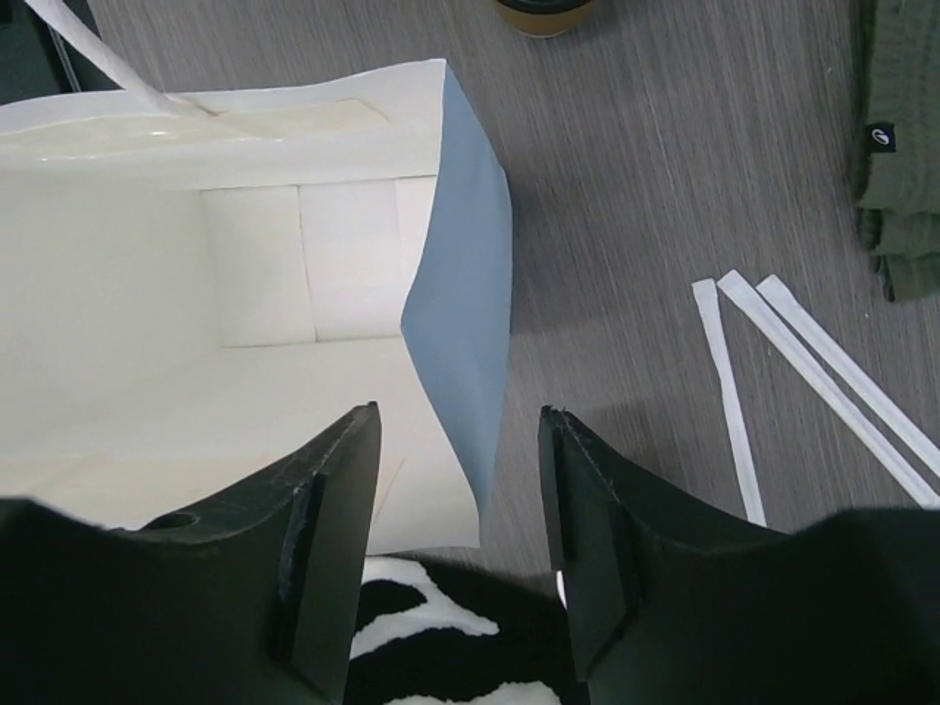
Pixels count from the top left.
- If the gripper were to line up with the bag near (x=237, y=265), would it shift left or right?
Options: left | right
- left
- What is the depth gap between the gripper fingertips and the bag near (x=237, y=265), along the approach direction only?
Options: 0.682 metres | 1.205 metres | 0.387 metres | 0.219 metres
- 0.219 metres
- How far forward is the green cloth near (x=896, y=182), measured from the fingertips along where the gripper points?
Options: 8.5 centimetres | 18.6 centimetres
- 18.6 centimetres
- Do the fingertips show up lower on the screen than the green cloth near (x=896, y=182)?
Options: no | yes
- yes
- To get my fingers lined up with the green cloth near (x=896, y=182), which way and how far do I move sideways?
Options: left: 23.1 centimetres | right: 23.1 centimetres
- right: 23.1 centimetres
